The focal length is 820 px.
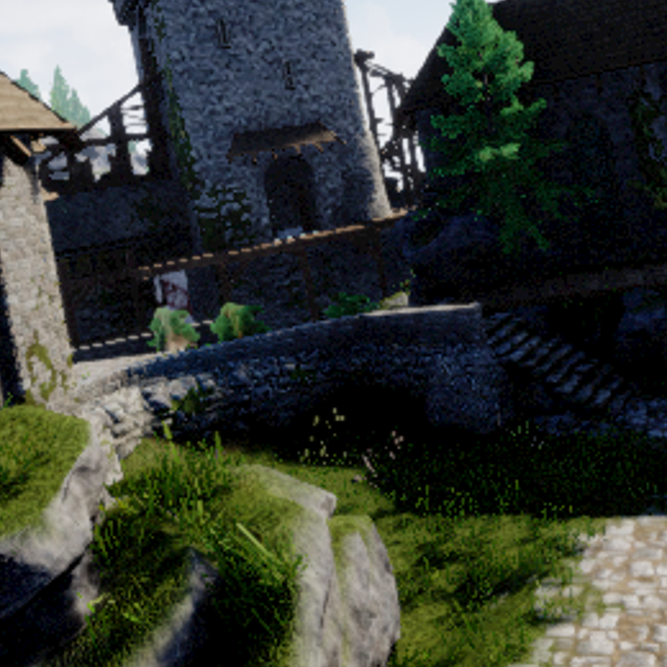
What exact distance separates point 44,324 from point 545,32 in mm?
18749

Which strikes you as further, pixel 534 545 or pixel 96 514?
pixel 534 545

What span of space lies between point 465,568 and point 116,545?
636cm

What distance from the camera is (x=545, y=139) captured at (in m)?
24.6

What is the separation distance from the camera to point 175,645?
823cm

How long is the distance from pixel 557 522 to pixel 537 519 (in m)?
0.62

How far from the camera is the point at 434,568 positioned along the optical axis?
1274 cm

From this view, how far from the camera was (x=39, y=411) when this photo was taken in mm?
9930

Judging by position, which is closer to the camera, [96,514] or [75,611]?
[75,611]

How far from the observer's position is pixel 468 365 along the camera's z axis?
18824 mm

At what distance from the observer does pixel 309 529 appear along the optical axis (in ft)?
30.7

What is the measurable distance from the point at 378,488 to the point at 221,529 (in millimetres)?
7546

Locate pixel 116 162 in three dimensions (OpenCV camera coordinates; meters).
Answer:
(-11.03, -8.80, 41.00)

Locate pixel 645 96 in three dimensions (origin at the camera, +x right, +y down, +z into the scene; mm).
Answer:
(9631, -7345, 24295)

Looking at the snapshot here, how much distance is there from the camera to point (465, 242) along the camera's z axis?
2392cm

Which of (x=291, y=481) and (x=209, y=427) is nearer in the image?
(x=291, y=481)

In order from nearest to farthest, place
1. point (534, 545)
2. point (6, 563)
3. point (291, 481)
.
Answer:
point (6, 563), point (291, 481), point (534, 545)

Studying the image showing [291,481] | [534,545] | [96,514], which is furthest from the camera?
[534,545]

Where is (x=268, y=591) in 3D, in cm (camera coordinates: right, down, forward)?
(-64, 242, 867)

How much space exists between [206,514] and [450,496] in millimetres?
6829

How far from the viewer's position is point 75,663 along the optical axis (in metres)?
8.12

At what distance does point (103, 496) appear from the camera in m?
9.35

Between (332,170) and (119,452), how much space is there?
2694 cm
